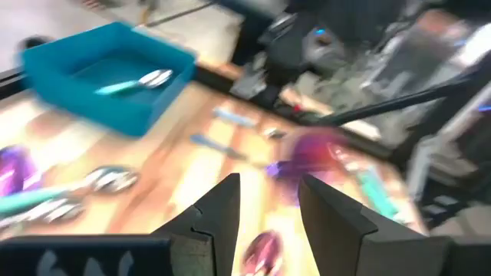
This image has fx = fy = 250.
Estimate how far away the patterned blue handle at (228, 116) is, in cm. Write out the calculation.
True span ≈ 9.1 cm
Edge pixels: (213, 111), (254, 125)
Span in the image = √((254 - 213)² + (125 - 111)²) = 43 px
Depth = focal length · true span / span in the image = 250 · 9.1 / 43 = 52.9 cm
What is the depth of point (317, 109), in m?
0.678
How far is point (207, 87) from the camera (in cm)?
57.8
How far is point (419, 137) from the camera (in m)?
0.566
